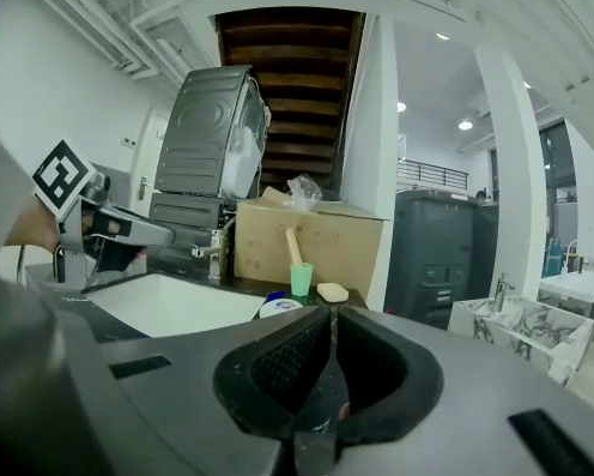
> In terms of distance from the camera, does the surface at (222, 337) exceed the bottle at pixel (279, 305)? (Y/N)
N
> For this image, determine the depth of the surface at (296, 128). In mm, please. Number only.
1910
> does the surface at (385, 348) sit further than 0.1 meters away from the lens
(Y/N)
N
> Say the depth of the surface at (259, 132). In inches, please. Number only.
48.3
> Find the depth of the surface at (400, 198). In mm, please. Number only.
973
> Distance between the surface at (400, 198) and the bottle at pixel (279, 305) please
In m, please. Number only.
0.974
